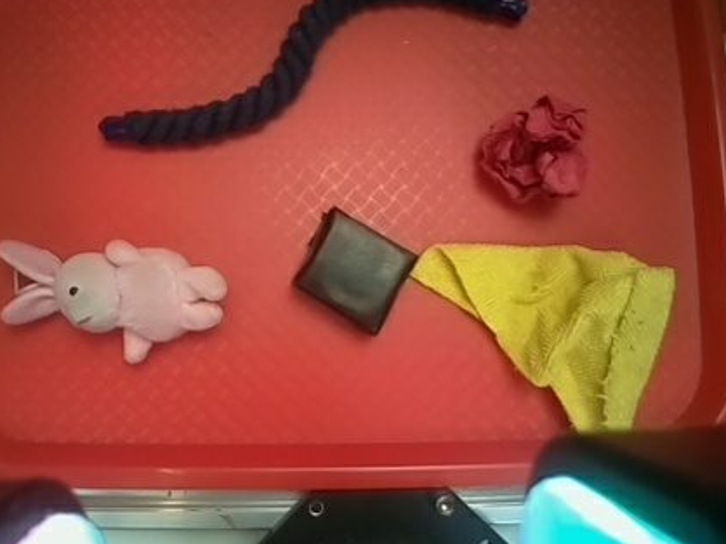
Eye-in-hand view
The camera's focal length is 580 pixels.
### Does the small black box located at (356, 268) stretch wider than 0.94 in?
Yes.

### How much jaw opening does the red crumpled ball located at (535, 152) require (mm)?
45 mm.

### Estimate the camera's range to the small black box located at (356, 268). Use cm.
24.8 cm.

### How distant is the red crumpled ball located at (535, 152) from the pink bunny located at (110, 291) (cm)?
19.5 cm.

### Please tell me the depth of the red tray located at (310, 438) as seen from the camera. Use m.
0.264 m.

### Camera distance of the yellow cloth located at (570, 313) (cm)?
26.2 cm.

